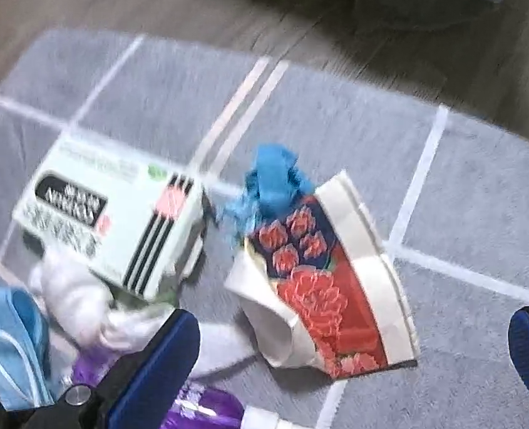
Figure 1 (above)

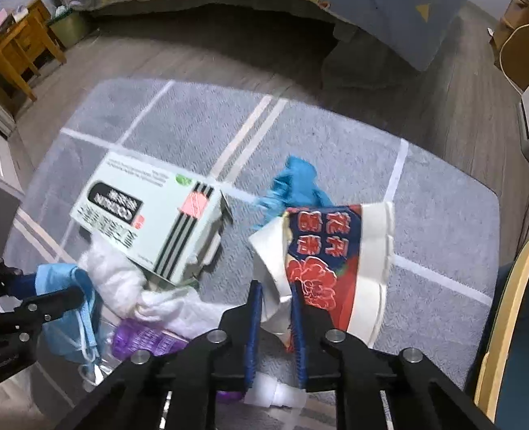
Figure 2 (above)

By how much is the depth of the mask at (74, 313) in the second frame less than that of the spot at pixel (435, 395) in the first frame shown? 3.5 cm.
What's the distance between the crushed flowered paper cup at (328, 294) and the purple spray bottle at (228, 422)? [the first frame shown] 7.9 cm.
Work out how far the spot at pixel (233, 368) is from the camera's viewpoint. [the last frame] 6.4 cm.
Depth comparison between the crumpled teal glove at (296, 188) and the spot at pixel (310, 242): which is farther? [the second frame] The crumpled teal glove at (296, 188).
